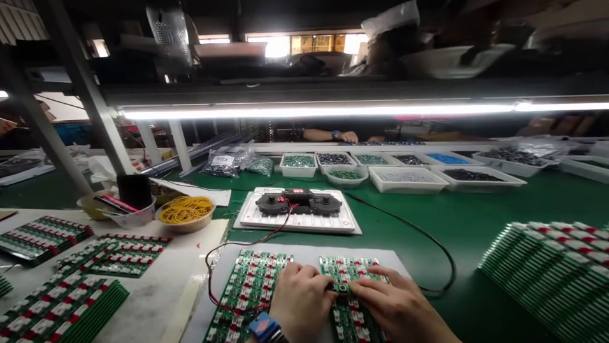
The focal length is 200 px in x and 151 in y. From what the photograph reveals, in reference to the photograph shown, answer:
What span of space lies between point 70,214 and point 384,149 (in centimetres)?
122.7

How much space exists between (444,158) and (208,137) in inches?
53.55

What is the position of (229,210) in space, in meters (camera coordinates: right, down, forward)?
(-0.219, 0.151, 0.567)

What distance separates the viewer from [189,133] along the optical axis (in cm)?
133.8

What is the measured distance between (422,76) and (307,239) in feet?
1.750

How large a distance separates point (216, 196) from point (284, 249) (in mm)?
325

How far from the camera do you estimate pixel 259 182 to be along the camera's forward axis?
2.477 ft

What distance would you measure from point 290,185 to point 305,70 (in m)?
0.491

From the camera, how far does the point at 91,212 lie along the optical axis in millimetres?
456

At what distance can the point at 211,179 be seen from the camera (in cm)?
75.1

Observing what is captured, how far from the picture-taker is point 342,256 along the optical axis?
439 millimetres

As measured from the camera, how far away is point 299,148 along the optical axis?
3.675 feet

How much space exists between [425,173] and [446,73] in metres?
0.459

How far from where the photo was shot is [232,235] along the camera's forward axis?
1.565ft

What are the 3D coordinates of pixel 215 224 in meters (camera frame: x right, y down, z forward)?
(-0.233, 0.182, 0.506)

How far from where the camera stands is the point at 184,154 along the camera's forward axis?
0.775 meters

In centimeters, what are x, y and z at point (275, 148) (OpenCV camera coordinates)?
(-17.2, -17.5, 112.3)

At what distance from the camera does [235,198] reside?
634mm
